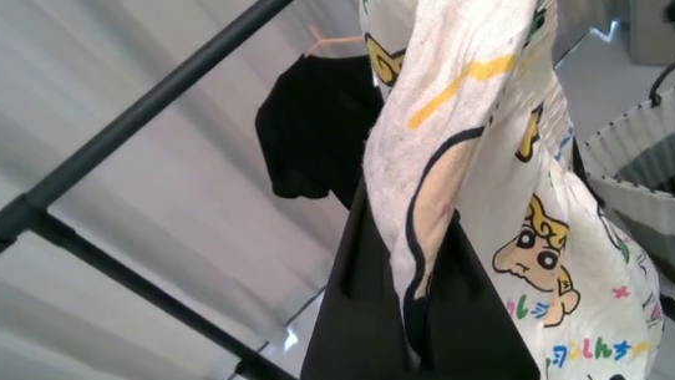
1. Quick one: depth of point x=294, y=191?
approximately 766 mm
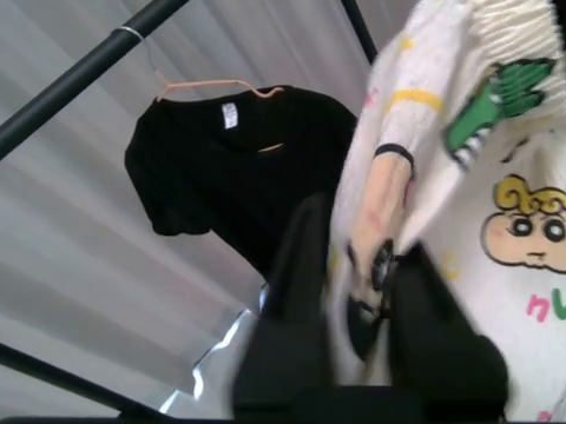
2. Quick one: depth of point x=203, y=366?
approximately 1575 mm
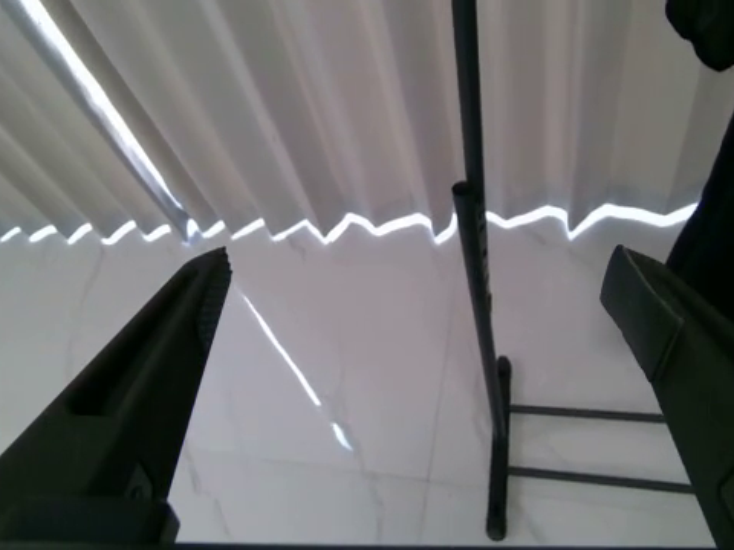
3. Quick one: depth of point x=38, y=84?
approximately 1320 mm
